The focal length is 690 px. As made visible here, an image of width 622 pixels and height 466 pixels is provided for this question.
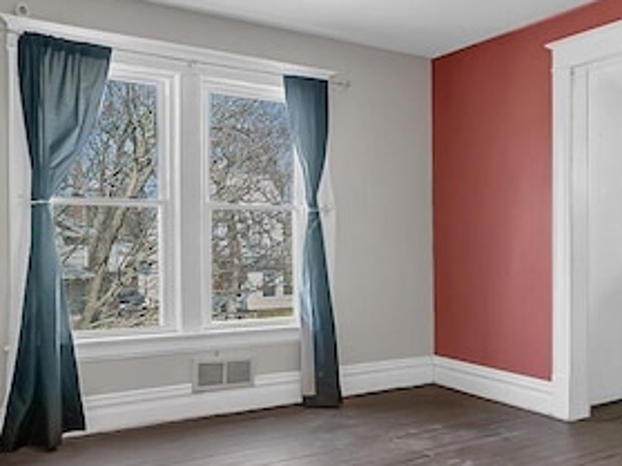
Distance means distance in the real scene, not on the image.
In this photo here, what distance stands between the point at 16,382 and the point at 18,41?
5.90ft

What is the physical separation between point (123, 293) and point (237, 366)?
844 mm

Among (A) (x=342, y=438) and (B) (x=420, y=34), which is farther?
(B) (x=420, y=34)

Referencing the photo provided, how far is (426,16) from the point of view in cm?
432

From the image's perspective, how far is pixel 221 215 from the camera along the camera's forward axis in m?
4.48

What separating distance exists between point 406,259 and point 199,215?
164cm

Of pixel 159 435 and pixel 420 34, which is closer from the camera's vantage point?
pixel 159 435

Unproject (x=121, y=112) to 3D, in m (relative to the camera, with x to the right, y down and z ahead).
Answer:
(-1.11, -0.71, 4.20)

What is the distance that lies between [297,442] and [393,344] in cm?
150

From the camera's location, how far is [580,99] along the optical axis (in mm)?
4147

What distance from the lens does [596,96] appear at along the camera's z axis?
4.44 meters

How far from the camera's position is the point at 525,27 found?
446cm

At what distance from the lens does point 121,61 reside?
4.13 meters

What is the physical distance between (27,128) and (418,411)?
2.84 meters

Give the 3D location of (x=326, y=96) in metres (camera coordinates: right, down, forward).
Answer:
(0.12, -0.92, 4.73)

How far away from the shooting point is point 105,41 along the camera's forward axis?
4.03 meters

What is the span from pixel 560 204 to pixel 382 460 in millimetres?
1940

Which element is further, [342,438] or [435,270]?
[435,270]

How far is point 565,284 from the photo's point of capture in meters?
4.16

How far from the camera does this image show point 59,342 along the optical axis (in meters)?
3.76

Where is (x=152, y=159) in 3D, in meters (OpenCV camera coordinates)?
(-0.95, -0.44, 4.27)
